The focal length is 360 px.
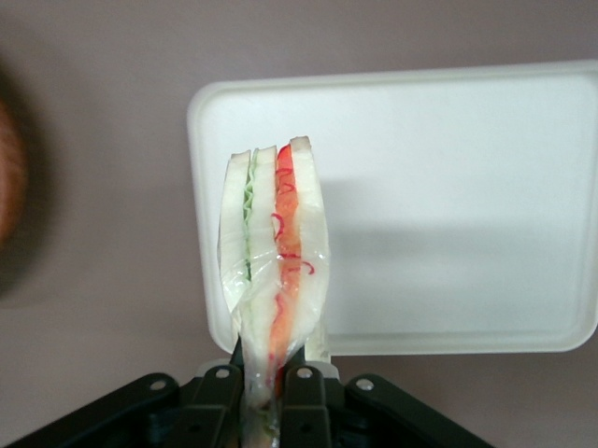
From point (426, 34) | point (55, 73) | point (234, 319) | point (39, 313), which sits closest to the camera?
point (234, 319)

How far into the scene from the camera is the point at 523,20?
12.13 inches

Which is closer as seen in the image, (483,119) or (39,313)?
(483,119)

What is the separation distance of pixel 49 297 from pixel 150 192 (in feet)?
0.537

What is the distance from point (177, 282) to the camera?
0.372 metres

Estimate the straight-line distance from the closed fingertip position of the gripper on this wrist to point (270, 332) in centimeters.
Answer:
3.6

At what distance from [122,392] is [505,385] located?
15.50 inches

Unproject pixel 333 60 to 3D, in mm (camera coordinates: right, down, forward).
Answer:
(28, -151, 323)

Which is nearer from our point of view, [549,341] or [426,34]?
[426,34]

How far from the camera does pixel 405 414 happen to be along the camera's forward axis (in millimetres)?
95

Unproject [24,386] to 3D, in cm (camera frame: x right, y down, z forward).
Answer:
(-31.1, 17.8, 40.6)

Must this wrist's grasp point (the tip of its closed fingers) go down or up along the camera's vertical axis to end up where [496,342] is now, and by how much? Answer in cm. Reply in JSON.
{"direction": "down", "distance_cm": 6.2}

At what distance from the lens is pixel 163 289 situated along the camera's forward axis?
37.5 centimetres

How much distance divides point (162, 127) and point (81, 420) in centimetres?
29.8

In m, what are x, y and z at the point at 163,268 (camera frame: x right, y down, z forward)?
(-0.141, 0.040, 0.370)

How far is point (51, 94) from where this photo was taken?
0.340 m

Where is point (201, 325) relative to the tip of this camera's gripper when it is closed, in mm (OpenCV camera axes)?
(-93, 49, 217)

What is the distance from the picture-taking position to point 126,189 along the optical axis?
13.98 inches

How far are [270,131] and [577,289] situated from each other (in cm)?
33.3

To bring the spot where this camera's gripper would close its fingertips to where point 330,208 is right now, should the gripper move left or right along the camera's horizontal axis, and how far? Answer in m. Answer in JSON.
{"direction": "right", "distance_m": 0.040}

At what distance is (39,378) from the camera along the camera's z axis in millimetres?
403

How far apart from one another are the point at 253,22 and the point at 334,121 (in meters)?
0.112

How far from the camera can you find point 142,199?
357 mm

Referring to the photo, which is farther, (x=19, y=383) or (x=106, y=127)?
(x=19, y=383)

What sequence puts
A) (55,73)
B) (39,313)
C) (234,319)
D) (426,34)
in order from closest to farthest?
(234,319) < (426,34) < (55,73) < (39,313)

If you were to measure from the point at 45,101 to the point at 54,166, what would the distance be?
2.41 inches

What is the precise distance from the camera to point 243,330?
0.135m
